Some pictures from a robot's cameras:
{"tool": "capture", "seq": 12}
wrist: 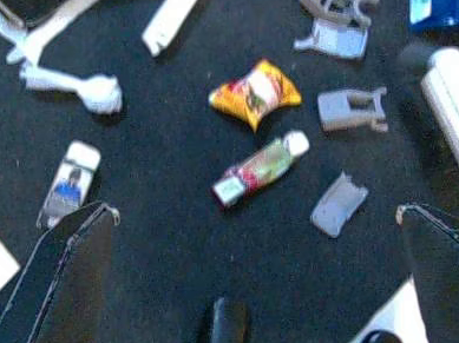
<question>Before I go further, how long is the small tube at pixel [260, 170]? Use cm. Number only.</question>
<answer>15.9</answer>
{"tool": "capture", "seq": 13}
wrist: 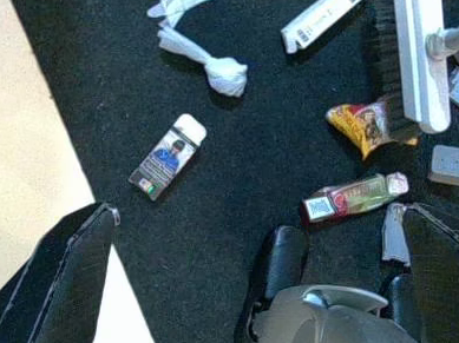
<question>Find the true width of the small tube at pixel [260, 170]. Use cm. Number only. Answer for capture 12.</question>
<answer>4.9</answer>
